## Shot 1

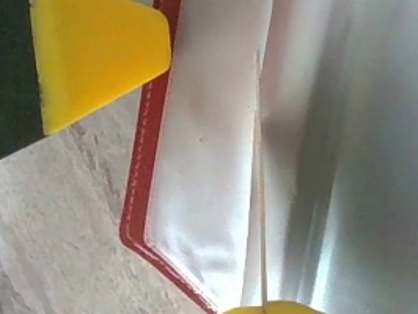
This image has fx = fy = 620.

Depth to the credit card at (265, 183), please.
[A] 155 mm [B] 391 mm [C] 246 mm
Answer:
A
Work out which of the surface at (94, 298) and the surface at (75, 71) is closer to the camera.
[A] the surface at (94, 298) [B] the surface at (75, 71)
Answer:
B
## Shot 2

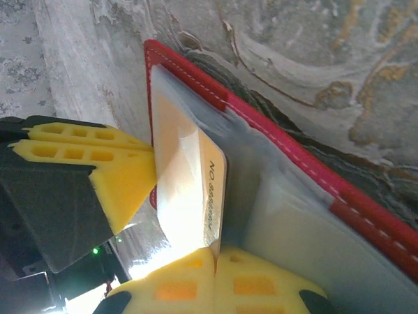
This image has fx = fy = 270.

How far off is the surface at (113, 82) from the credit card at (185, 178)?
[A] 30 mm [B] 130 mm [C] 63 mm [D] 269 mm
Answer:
B
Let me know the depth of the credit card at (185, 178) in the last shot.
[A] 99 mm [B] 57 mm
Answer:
A
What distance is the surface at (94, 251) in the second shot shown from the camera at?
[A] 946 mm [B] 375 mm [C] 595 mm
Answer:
B
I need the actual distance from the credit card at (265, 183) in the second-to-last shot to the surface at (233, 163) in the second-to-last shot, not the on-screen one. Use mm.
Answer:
12 mm.
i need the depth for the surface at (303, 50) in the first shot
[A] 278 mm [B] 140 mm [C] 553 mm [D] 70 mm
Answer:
B
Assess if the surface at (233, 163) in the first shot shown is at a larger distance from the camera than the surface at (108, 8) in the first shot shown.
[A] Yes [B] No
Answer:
A
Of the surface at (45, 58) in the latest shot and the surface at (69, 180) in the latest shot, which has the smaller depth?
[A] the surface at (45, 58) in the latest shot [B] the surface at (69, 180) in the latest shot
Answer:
B
